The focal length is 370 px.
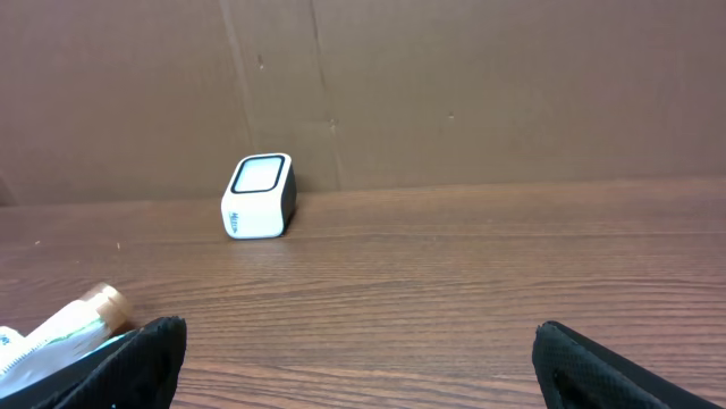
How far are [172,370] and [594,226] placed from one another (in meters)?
0.506

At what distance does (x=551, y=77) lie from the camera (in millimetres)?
533

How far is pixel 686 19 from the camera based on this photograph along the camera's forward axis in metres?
0.478

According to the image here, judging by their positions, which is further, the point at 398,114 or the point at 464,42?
the point at 398,114

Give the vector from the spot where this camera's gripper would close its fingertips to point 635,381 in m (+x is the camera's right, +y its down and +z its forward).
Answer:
(0.048, -0.004, -0.032)

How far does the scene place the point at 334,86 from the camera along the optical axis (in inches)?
23.24

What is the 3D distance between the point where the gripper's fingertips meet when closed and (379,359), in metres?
0.245

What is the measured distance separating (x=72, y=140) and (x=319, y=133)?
509mm

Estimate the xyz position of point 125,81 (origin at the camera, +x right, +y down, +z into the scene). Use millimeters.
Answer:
(-416, -216, 648)

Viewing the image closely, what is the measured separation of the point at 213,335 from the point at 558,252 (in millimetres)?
389

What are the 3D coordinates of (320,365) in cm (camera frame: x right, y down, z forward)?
(-3.4, 14.1, 31.9)

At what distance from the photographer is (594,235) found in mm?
444

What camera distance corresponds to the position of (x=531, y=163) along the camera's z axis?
0.590 meters

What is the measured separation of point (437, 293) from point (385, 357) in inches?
3.84

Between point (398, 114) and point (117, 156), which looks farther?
point (117, 156)

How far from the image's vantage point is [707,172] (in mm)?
551

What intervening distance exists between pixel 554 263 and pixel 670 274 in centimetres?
10.7

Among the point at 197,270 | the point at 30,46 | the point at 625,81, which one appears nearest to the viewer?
the point at 197,270

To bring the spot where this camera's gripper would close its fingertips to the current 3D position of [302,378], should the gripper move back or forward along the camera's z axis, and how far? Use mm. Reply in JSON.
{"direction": "forward", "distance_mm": 213}

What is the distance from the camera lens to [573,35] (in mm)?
506

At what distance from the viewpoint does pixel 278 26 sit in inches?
22.25

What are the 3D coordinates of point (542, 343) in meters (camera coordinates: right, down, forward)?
(0.045, 0.035, 0.090)

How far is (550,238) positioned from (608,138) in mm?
225

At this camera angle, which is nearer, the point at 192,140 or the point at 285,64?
the point at 285,64

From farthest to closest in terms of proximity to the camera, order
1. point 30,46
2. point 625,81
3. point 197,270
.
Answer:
point 30,46
point 625,81
point 197,270

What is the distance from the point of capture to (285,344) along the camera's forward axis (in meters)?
0.346

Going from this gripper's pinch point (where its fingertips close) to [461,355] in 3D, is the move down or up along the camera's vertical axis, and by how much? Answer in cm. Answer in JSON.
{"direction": "down", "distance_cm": 9.5}
